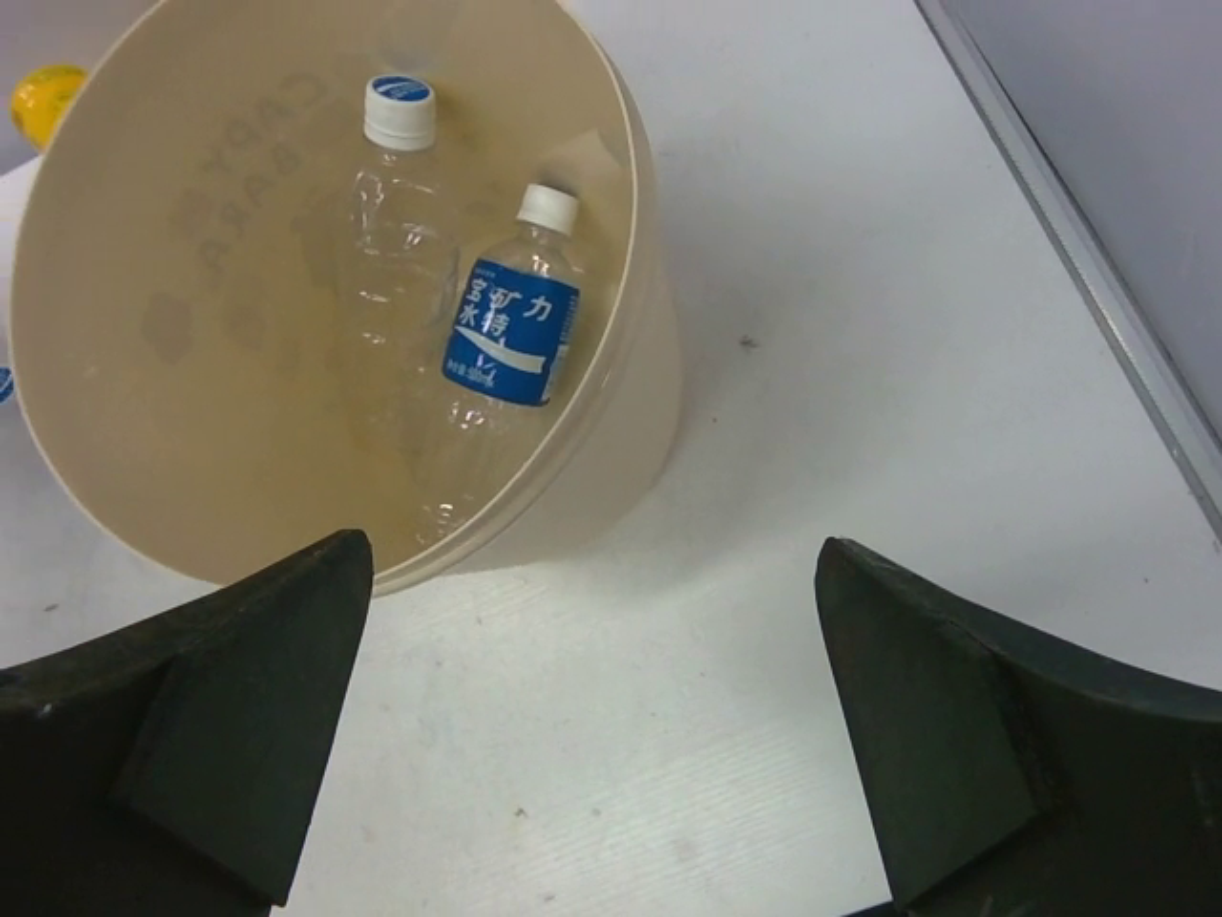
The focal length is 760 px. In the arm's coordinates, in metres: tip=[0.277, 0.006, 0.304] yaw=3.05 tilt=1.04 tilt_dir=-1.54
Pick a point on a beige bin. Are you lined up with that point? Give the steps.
Beige bin: pixel (176, 287)
Where the gripper would land, going straight down: (709, 566)
Offset right in the image ≈ -0.218 m
Offset up in the image ≈ 0.120 m
Image right, in the arm's axes = (cos(yaw), sin(yaw)) = (cos(3.05), sin(3.05)) = (-0.996, 0.091)
Image up, in the arm's axes = (-sin(yaw), cos(yaw)) = (-0.091, -0.996)
Move = offset right × image right + offset up × image up = -0.218 × (-0.996, 0.091) + 0.120 × (-0.091, -0.996) = (0.206, -0.139) m
New position = tip + move = (0.277, 0.006) + (0.206, -0.139) = (0.483, -0.133) m
Distance to move = √(0.206² + (-0.139)²) = 0.249 m
Lined up (within 0.02 m)? 0.249 ≥ 0.02, so no
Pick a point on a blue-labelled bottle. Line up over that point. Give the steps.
Blue-labelled bottle: pixel (516, 314)
Where the gripper would land, going straight down: (709, 566)
Offset right in the image ≈ -0.090 m
Offset up in the image ≈ 0.127 m
Image right, in the arm's axes = (cos(yaw), sin(yaw)) = (cos(3.05), sin(3.05)) = (-0.996, 0.091)
Image up, in the arm's axes = (-sin(yaw), cos(yaw)) = (-0.091, -0.996)
Move = offset right × image right + offset up × image up = -0.090 × (-0.996, 0.091) + 0.127 × (-0.091, -0.996) = (0.078, -0.135) m
New position = tip + move = (0.277, 0.006) + (0.078, -0.135) = (0.355, -0.129) m
Distance to move = √(0.078² + (-0.135)²) = 0.156 m
Already lined up (within 0.02 m)? 0.156 ≥ 0.02, so no
